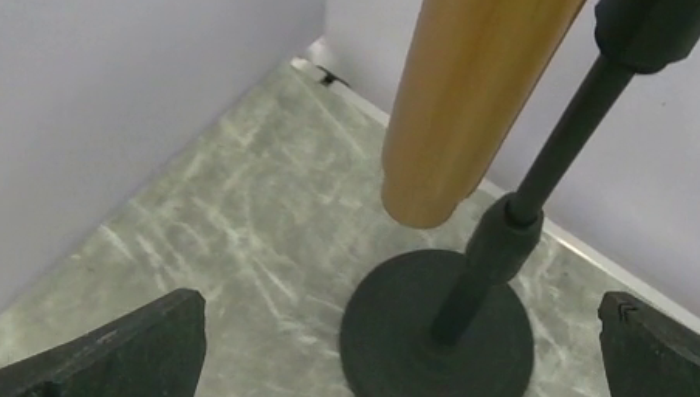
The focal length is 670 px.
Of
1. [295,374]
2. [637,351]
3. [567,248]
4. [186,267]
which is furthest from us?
[567,248]

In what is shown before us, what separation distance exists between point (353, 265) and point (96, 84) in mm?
166

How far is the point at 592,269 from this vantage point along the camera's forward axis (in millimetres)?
410

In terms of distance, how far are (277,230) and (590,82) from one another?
25.4cm

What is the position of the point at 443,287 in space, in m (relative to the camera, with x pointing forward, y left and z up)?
(0.374, -0.053, -0.050)

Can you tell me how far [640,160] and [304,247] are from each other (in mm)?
206

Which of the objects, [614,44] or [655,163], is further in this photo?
[655,163]

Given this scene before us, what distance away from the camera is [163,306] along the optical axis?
135 millimetres

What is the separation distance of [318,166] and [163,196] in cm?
9.4

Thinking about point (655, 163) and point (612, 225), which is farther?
point (612, 225)

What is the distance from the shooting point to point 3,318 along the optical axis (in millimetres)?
362

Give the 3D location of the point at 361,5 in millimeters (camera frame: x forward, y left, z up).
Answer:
(446, -9, 126)

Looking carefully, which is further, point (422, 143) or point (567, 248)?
point (567, 248)

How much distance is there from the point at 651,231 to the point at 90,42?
1.111 feet

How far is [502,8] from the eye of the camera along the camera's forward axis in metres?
0.131

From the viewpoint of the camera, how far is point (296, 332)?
0.372m

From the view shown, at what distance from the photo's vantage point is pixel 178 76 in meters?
0.380

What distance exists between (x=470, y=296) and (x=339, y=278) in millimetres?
105

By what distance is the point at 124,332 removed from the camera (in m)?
0.118

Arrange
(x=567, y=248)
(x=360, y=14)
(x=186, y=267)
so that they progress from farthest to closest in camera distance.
(x=360, y=14), (x=567, y=248), (x=186, y=267)

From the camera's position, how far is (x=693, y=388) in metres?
0.090

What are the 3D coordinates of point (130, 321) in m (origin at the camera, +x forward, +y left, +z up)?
(0.125, 0.039, -0.022)

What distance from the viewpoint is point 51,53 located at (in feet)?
0.974
